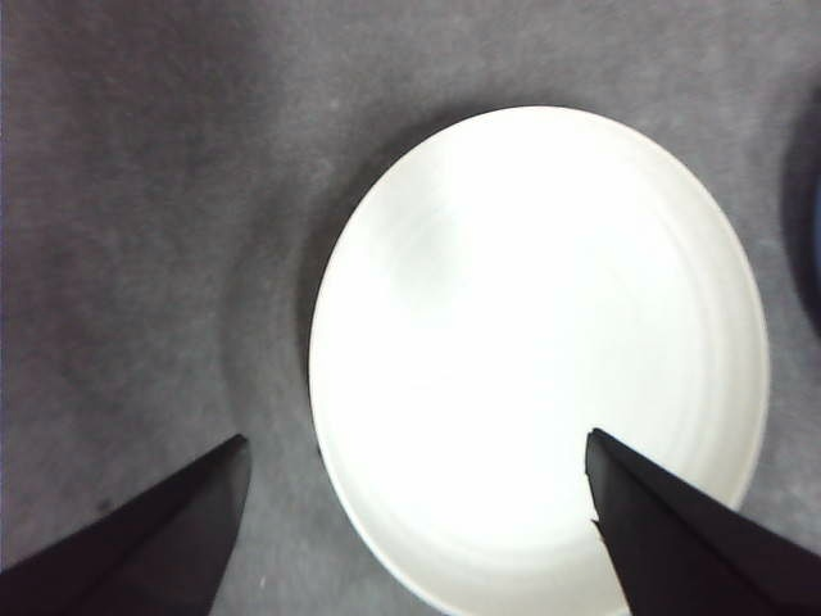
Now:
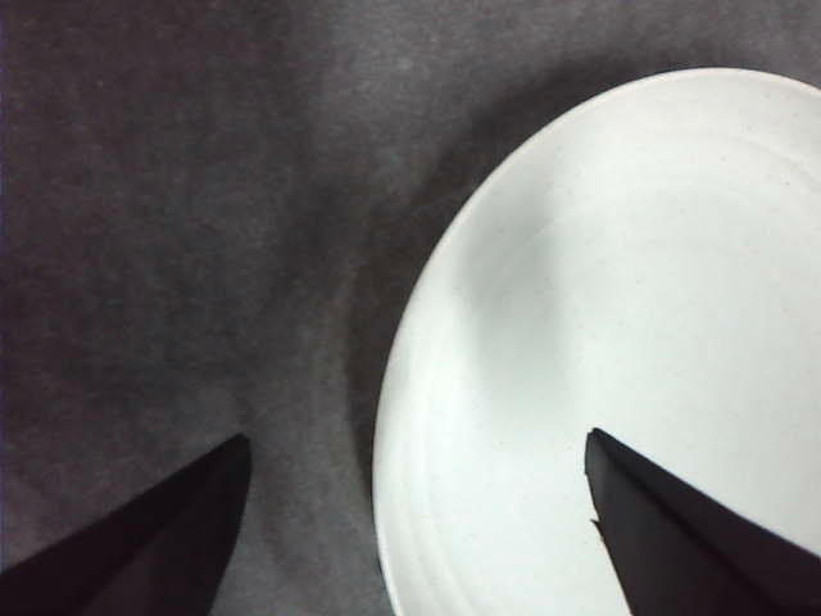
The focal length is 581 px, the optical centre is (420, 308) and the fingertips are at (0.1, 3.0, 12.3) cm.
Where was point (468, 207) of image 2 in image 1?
[372, 193]
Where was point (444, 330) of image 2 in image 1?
[362, 278]
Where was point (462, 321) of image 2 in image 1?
[376, 275]
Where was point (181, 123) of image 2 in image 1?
[182, 141]
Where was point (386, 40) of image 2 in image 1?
[322, 88]
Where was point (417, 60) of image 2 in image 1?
[343, 101]
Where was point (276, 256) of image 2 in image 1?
[246, 229]
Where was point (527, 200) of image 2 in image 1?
[418, 194]
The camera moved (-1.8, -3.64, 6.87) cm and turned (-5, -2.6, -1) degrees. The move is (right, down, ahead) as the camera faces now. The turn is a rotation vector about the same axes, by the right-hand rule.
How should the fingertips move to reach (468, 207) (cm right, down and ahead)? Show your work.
Match in image 1: (372, 193)
Lens distortion: small
Corrected for the turn = (372, 193) rotated by (5, 2.6, 1) degrees = (400, 139)
Parallax in x = 400 - 468 = -68 px
Pixels from centre = 400 - 420 = -20 px
Depth = (focal length * move right - pixels from centre * move ahead) / parallax = (581 * (-1.8) - (-20) * 6.87) / (-68) = (-1045.8 - (-137.4)) / (-68) = -908.4 / (-68) = 13.4 cm
Right of the camera = (x - centre x) * depth / focal length = (468 - 420) * 13.4 / 581 = 1.1 cm
Down from the camera = (y - centre y) * depth / focal length = (207 - 308) * 13.4 / 581 = -2.3 cm
Offset = (right, down, depth) - fingertips = (1.1, -2.3, 13.4) - (0.1, 3.0, 12.3) = (1.0, -5.3, 1.1) cm
Between the fingers? no
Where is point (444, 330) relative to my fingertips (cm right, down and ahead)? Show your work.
Match in image 1: (362, 278)
Lens distortion: small
Corrected for the turn = (362, 278) rotated by (5, 2.6, 1) degrees = (389, 226)
Parallax in y = 226 - 330 = -104 px
Pixels from centre = 226 - 308 = -82 px
Depth = (focal length * move down - pixels from centre * move ahead) / parallax = (581 * (-3.64) - (-82) * 6.87) / (-104) = (-2114.84 - (-563.34)) / (-104) = -1551.5 / (-104) = 14.9 cm
Right of the camera = (x - centre x) * depth / focal length = (444 - 420) * 14.9 / 581 = 0.6 cm
Down from the camera = (y - centre y) * depth / focal length = (330 - 308) * 14.9 / 581 = 0.6 cm
Offset = (right, down, depth) - fingertips = (0.6, 0.6, 14.9) - (0.1, 3.0, 12.3) = (0.5, -2.4, 2.6) cm
Between the fingers? no
